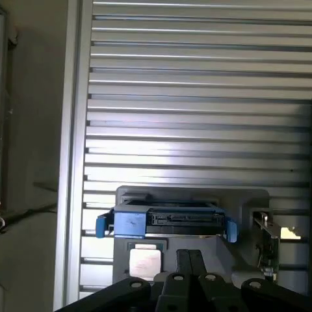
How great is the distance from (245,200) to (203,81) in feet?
0.602

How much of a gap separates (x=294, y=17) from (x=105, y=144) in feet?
1.102

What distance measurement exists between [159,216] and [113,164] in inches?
7.16

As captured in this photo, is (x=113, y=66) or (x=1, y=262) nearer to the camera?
(x=113, y=66)

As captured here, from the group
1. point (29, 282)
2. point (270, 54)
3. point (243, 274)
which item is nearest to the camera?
point (243, 274)

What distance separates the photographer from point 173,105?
374 millimetres

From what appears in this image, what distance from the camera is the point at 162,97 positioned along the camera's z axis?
1.239 feet

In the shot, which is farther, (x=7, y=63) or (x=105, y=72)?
(x=7, y=63)

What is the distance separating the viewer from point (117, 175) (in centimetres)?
37.5

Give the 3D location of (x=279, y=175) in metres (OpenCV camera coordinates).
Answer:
(0.178, 0.028, 0.357)

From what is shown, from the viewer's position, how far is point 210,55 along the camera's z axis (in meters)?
0.374

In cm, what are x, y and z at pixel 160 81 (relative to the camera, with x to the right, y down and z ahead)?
(0.7, -11.0, 37.7)

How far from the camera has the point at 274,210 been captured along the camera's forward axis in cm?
35.7

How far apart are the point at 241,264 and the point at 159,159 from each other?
0.183m

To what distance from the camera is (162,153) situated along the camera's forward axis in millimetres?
372

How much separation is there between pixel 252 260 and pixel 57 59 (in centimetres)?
127.1

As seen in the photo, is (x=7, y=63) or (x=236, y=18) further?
(x=7, y=63)

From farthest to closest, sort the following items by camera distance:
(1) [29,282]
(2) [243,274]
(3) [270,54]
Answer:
1. (1) [29,282]
2. (3) [270,54]
3. (2) [243,274]

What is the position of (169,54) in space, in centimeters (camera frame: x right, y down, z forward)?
(2.1, -15.0, 37.9)

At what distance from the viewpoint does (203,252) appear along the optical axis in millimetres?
351

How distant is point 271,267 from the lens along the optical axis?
0.280 meters

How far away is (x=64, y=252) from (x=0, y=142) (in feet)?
3.231

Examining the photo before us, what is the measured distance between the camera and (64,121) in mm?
382
